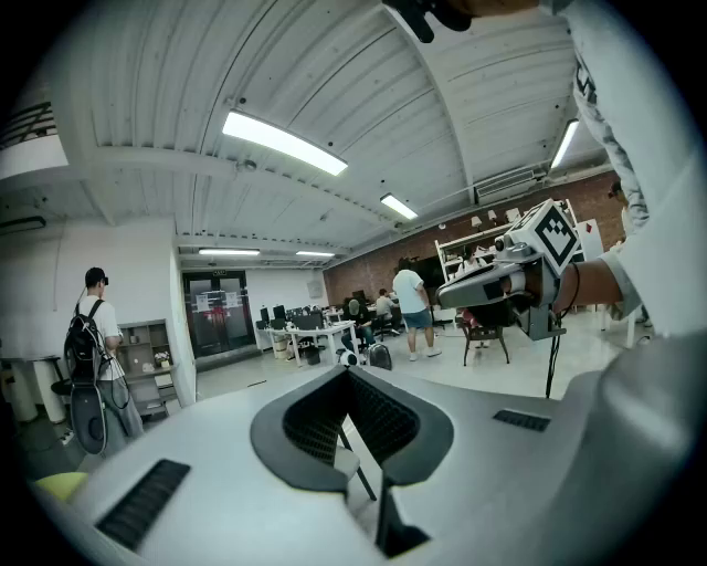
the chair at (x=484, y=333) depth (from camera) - 196 cm.
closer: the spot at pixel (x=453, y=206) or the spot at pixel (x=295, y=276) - The spot at pixel (x=453, y=206).
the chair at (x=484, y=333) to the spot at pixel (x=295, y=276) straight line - 558 cm.
